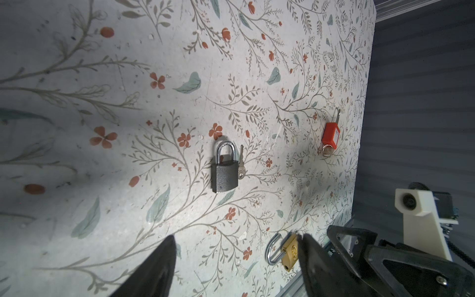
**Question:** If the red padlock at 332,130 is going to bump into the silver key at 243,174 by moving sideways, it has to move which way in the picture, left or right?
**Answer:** left

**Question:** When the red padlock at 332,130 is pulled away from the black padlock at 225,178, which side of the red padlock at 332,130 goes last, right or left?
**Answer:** left

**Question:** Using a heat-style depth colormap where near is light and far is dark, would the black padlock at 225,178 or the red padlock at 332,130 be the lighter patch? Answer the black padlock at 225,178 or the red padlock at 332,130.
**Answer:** the black padlock

